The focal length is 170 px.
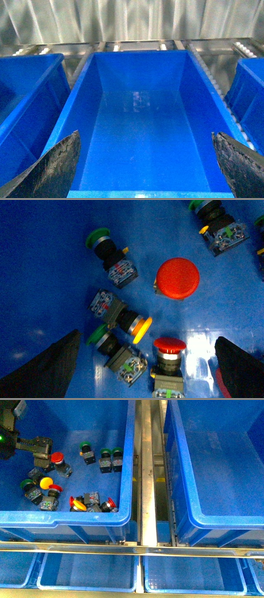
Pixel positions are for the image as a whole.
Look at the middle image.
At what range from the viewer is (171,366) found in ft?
0.587

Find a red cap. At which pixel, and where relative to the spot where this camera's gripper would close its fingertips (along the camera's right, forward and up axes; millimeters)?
(177, 278), offset (30, 40, 40)

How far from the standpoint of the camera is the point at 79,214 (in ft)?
0.803

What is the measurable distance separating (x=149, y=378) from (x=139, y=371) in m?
0.028

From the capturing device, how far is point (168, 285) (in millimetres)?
142

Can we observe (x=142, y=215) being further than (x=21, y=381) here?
Yes

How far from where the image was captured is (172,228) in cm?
22.0

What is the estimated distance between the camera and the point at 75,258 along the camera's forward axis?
0.771ft

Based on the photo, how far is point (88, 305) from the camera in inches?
8.80

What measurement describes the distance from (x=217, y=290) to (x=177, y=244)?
78 mm

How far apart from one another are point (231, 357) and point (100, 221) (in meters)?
0.232

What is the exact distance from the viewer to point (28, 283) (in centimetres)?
23.7

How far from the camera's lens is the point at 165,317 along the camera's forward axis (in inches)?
8.26

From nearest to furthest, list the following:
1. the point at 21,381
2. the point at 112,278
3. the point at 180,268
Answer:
the point at 21,381, the point at 180,268, the point at 112,278

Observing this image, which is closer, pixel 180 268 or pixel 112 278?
pixel 180 268

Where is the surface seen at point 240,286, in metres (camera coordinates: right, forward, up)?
(0.134, 0.202, 0.018)

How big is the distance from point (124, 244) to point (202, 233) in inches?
3.97

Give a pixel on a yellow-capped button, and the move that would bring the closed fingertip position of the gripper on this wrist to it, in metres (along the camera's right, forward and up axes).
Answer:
(142, 330), offset (0.003, 0.084, -0.011)

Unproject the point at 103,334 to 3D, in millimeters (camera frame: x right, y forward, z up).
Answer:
(-34, 197, -40)
